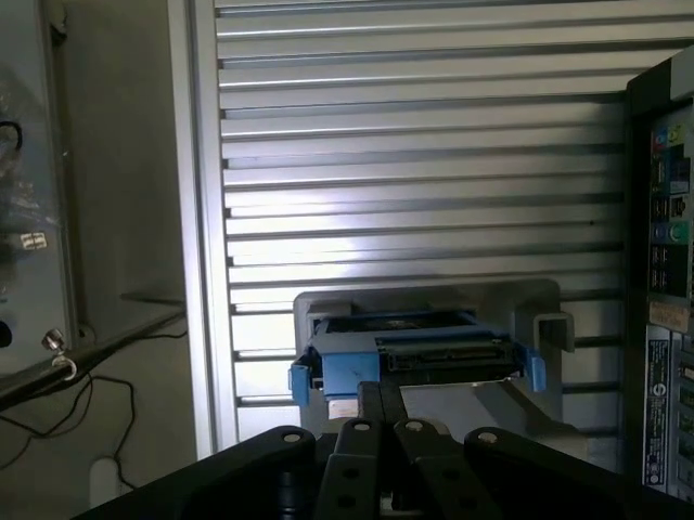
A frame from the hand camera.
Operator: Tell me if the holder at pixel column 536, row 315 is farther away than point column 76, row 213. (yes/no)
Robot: no
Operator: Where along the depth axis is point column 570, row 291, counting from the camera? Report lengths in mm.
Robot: 351 mm
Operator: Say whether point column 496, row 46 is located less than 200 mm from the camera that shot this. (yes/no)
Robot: no
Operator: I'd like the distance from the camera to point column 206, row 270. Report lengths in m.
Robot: 0.361 m
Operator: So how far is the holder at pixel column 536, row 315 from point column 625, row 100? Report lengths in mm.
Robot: 190 mm
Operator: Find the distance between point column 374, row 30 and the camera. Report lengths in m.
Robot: 0.340 m
